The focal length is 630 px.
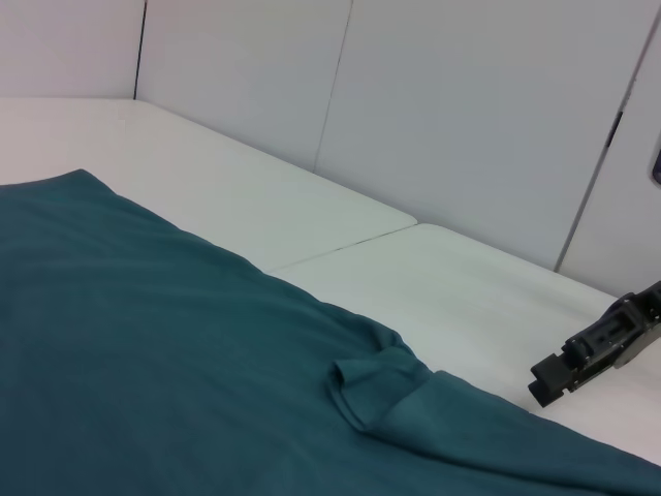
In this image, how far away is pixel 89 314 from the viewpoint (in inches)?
17.75

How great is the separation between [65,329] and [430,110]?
0.599 meters

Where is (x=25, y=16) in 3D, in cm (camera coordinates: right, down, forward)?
(-43.5, -34.5, 92.5)

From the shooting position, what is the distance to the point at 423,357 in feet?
1.681

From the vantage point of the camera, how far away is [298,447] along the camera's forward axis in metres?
0.372

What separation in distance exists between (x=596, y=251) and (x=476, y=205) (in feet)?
0.529

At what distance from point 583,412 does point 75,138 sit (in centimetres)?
69.3

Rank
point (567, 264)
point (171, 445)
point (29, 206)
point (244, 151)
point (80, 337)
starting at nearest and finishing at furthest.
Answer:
1. point (171, 445)
2. point (80, 337)
3. point (29, 206)
4. point (567, 264)
5. point (244, 151)

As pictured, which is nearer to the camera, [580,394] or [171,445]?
[171,445]

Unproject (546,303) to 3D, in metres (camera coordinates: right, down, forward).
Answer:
(0.246, 0.056, 0.699)

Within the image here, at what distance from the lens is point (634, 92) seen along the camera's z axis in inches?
28.81

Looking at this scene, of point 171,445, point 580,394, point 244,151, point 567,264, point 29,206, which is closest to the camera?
point 171,445

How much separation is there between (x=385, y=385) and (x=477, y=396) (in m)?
0.069

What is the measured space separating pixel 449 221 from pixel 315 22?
0.358m

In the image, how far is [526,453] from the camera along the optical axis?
41.4 centimetres

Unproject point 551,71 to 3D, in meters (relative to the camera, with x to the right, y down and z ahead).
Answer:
(0.277, -0.221, 0.776)

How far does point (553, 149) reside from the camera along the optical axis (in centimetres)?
79.2

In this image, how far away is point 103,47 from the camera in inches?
41.70

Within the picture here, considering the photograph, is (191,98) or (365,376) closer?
(365,376)

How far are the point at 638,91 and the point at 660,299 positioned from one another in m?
0.344

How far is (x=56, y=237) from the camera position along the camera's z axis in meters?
0.554

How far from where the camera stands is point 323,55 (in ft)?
3.095
